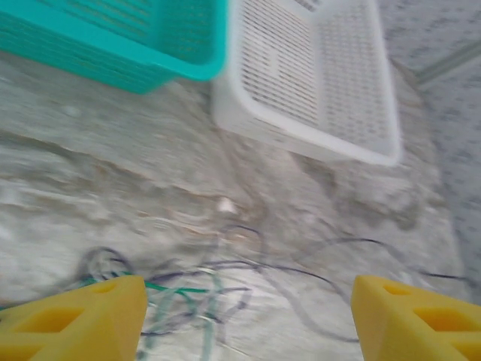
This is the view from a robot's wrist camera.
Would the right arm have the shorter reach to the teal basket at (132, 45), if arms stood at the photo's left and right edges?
No
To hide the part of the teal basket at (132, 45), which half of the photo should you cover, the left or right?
Left
